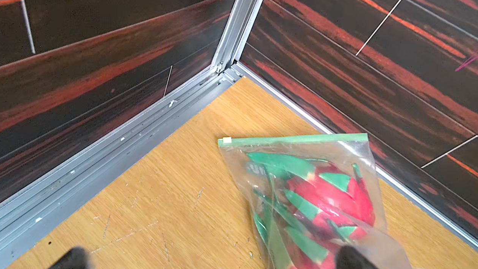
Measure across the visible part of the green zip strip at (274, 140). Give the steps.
True span ≈ 24.6 cm
Opposite edges: (218, 143), (367, 137)
Apparent span = √((367 - 218)² + (143 - 137)²) = 149 px
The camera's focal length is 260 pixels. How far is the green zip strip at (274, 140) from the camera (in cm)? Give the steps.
Distance = focal length · true span / apparent span = 260 · 24.6 / 149 = 42.9 cm
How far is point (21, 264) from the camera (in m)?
0.271
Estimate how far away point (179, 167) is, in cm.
39.9
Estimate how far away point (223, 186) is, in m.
0.398
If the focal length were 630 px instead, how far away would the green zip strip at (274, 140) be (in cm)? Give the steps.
Distance = focal length · true span / apparent span = 630 · 24.6 / 149 = 104.0 cm
